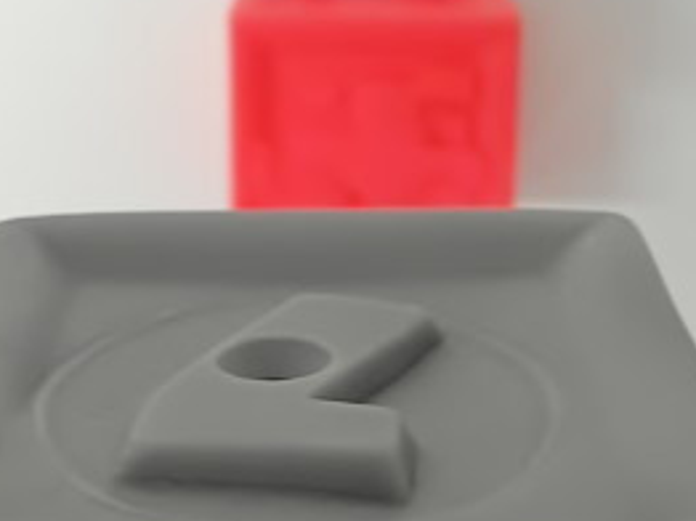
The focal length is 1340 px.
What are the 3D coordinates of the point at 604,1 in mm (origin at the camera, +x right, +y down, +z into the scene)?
(56, -57, 293)

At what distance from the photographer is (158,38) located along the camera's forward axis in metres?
0.294

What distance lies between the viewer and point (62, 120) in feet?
0.985

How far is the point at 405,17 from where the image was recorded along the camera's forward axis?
24.6 cm

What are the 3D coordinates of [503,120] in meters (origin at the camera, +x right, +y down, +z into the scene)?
(0.029, -0.026, 0.249)

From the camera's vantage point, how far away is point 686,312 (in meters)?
0.317

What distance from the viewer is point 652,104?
301 millimetres

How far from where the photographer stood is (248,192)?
0.255 m

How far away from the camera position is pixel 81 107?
299mm

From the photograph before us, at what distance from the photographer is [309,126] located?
0.822 feet

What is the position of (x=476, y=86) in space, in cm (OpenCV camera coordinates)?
(2.4, -3.2, 24.7)

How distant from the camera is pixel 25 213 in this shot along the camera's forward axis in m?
0.307
